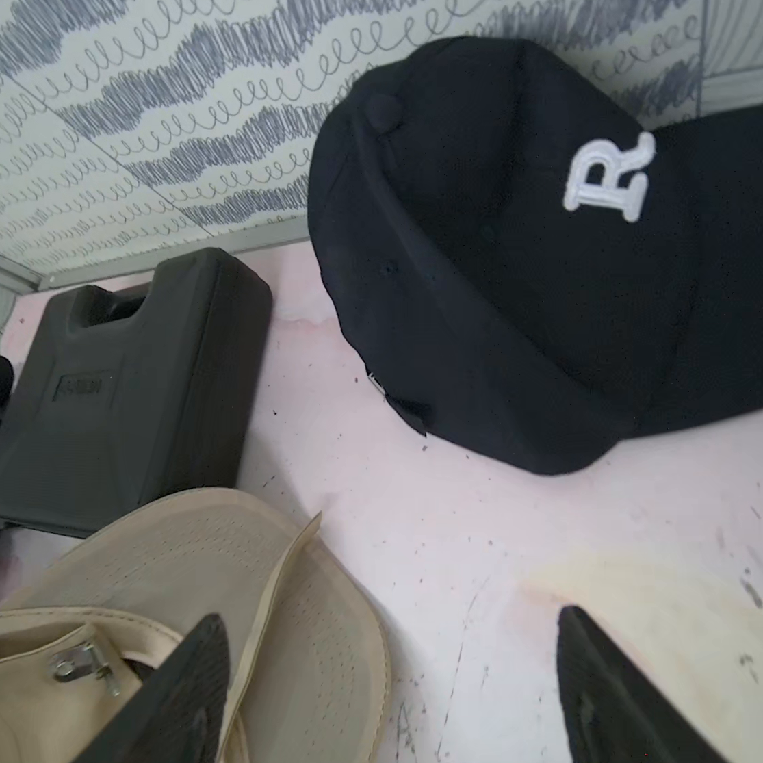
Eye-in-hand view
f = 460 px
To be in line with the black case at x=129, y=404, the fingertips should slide 170 millimeters to the left.
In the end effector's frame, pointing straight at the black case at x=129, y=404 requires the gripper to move down.
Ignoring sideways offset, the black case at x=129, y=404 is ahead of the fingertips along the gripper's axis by 197 millimeters.
